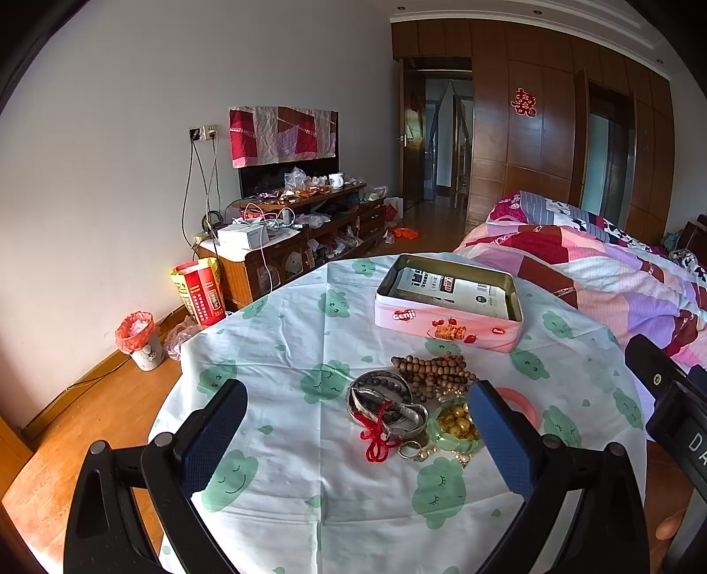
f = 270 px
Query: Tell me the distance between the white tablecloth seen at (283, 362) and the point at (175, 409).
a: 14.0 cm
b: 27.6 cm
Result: a
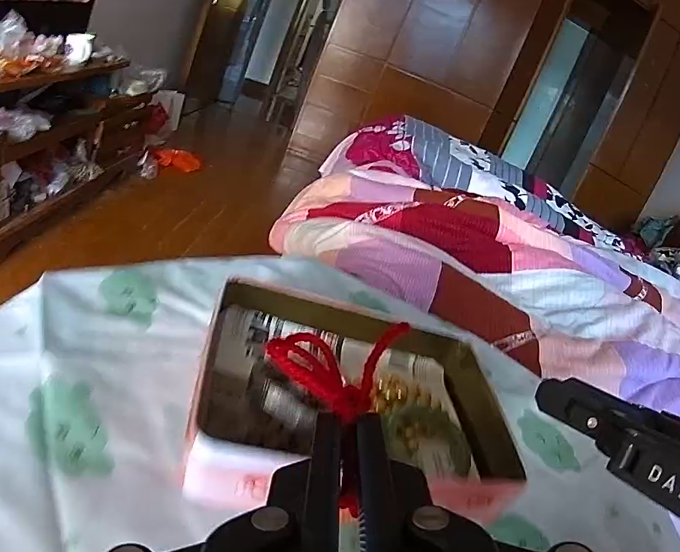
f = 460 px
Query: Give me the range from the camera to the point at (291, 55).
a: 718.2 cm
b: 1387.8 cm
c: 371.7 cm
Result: c
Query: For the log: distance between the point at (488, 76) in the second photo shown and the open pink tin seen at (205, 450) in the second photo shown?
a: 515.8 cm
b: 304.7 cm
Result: b
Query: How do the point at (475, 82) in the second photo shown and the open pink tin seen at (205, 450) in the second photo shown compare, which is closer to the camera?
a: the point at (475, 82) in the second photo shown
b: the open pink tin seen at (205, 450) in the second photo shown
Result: b
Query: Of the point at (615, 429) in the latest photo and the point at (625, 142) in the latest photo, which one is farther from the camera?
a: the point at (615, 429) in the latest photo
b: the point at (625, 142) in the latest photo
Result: b
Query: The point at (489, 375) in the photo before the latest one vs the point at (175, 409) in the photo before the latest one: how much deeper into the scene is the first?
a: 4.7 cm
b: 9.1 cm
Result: a
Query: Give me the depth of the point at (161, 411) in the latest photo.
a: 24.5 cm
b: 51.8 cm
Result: a
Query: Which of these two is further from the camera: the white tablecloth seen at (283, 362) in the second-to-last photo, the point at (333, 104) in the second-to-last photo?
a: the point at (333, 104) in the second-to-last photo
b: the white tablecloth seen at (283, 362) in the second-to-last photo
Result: a
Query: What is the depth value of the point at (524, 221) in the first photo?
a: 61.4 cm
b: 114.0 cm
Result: b
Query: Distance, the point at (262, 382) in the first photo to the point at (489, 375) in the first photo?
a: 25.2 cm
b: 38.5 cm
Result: a
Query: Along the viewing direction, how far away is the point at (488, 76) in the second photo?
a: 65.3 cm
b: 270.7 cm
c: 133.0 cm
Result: b
